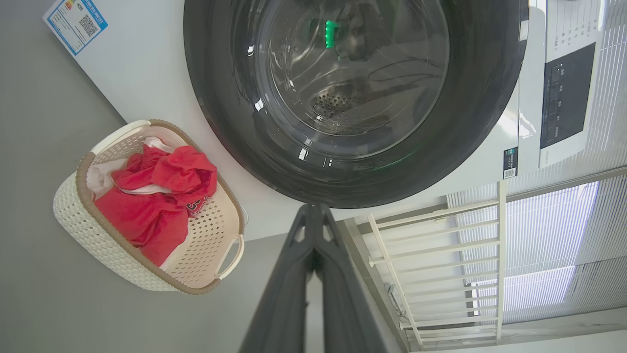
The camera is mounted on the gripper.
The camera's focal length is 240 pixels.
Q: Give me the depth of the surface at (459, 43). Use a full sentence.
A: Judging by eye, the surface at (459, 43) is 12.9 inches from the camera.
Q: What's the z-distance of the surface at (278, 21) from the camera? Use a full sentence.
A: Relative to the camera, the surface at (278, 21) sits at a depth of 14.9 inches.
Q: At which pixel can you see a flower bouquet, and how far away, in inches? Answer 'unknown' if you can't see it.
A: unknown
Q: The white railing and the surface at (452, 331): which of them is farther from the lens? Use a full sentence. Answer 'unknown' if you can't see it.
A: From the camera's viewpoint, the farther of the white railing and the surface at (452, 331) is the surface at (452, 331).
